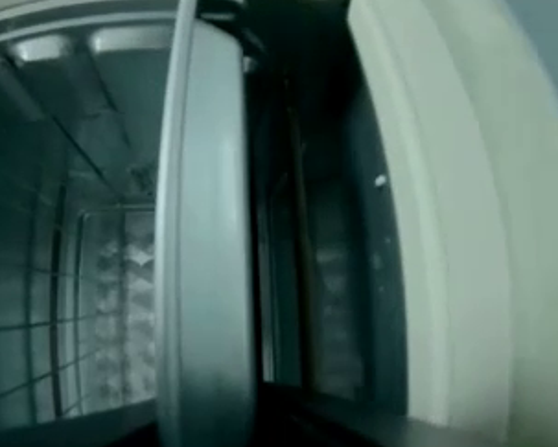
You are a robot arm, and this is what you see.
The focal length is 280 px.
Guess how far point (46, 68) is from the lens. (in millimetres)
101 mm
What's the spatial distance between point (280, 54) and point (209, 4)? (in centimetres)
4 cm
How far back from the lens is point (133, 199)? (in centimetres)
27 cm
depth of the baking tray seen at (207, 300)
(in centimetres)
7 cm
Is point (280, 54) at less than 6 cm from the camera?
No
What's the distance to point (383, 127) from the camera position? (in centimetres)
9 cm
